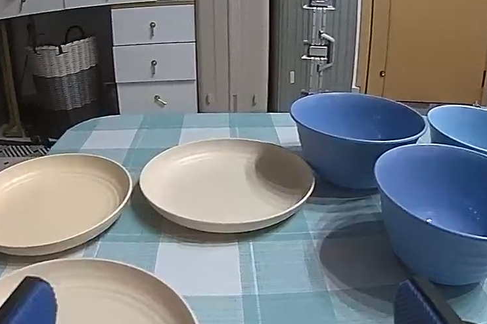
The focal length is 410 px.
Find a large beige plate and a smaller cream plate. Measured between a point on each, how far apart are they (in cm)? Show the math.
Large beige plate: at (208, 185), depth ≈ 47.5 cm
Smaller cream plate: at (48, 203), depth ≈ 43.4 cm
Difference across the image ≈ 18.5 cm
Depth difference = 47.5 − 43.4 = 4.1 cm
Straight-line distance = √(difference across the image² + depth difference²) = √(18.5² + 4.1²) = 18.9 cm
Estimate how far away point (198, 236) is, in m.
0.390
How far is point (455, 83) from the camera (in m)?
2.131
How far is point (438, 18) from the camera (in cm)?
196.2
